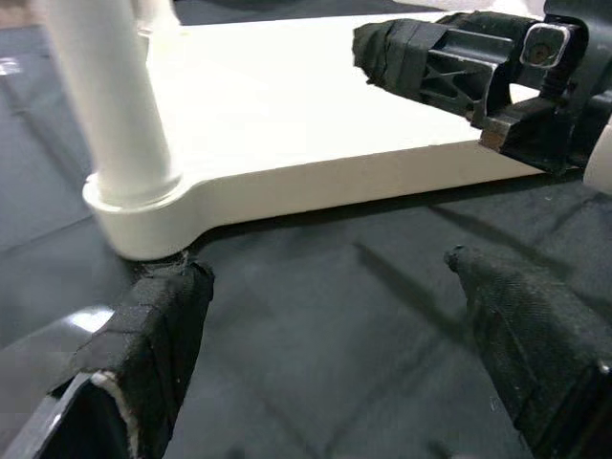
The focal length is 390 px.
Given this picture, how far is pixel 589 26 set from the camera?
11.4cm

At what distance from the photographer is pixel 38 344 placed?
0.593ft

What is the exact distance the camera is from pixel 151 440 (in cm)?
6.8

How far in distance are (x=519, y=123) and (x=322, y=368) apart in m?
0.124

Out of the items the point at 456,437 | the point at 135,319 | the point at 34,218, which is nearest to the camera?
the point at 135,319

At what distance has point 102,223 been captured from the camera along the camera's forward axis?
0.682 feet

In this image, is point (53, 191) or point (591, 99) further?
point (53, 191)

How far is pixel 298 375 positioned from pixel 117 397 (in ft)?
0.392

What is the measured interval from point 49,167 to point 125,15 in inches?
7.18

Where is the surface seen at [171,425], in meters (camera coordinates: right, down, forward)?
(-0.027, 0.038, 0.076)

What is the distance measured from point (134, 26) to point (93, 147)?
0.060 metres

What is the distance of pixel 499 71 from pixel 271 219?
15.7 centimetres

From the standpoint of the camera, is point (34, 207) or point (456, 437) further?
point (34, 207)

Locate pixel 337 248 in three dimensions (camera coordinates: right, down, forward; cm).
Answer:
(1.7, 1.0, 23.0)

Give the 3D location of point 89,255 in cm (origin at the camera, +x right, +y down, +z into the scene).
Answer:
(-12.6, 1.4, 22.3)

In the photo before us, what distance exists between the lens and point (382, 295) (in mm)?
203

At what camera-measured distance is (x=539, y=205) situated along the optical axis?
26.1cm

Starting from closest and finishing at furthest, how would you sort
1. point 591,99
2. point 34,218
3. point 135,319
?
point 135,319 → point 591,99 → point 34,218

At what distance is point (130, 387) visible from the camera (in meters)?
0.062

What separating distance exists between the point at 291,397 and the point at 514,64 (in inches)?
5.92

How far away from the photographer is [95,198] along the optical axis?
0.664ft

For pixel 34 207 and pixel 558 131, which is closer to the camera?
pixel 558 131

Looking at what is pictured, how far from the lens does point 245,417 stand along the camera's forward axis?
6.20 inches
